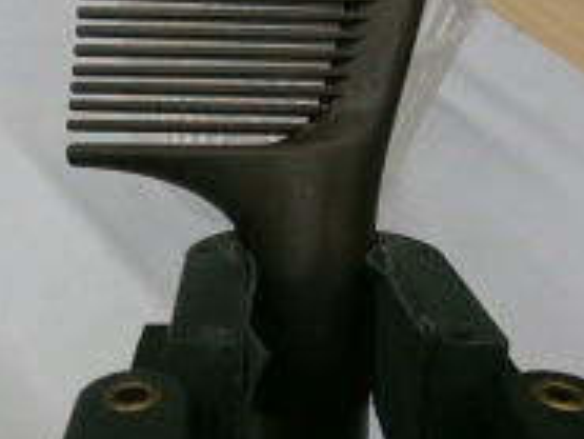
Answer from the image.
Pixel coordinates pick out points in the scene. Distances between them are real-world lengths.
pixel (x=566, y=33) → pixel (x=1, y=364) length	35.8 cm
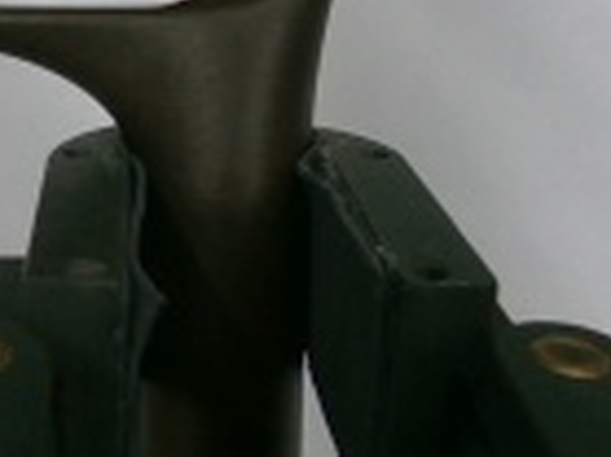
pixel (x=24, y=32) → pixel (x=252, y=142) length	2.4 cm
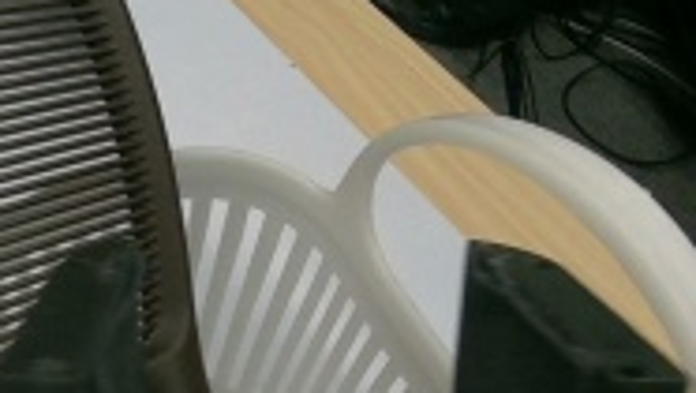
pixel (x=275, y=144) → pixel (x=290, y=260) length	14.6 cm
